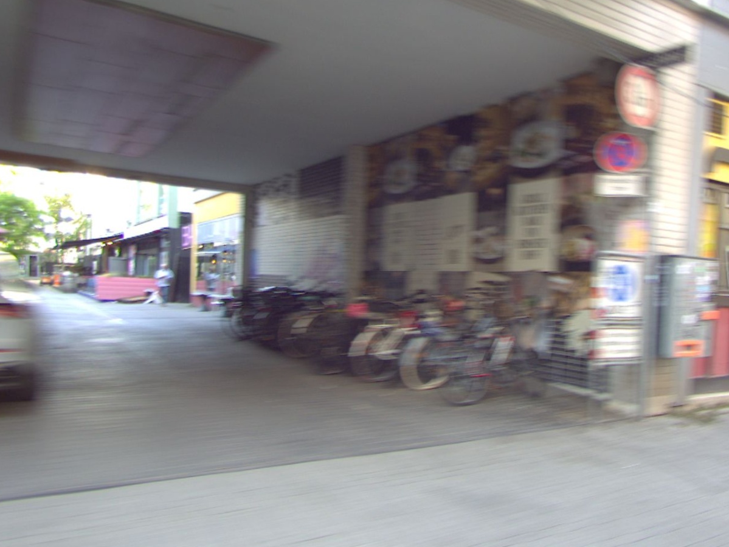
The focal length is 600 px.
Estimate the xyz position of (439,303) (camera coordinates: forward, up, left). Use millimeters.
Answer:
(8282, -398, -1034)

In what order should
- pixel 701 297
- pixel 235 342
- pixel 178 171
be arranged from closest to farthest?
1. pixel 701 297
2. pixel 235 342
3. pixel 178 171

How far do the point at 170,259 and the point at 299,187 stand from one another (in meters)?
15.2

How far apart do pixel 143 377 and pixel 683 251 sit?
6.49 metres

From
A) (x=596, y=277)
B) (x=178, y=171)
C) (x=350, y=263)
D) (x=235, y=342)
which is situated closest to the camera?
(x=596, y=277)

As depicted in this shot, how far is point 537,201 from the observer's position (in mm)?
8163

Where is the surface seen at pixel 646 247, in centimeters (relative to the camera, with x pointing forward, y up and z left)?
(632, 26, -297)

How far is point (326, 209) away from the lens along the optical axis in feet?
44.4

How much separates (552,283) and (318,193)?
280 inches

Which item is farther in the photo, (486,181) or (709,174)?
(486,181)

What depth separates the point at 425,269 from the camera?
10275 mm

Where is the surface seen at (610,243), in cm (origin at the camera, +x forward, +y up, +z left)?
(715, 34, -292)

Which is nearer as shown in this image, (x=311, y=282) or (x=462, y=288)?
(x=462, y=288)

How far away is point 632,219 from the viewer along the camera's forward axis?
6524 mm

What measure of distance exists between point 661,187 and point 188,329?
1030 centimetres

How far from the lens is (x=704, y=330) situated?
723 cm

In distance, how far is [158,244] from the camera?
97.8 ft

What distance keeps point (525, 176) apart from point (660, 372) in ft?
10.4

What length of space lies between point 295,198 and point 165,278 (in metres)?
12.2

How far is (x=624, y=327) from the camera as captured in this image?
6.24m

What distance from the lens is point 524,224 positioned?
840 cm

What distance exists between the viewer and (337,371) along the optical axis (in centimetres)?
784

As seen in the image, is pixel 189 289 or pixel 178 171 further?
pixel 189 289
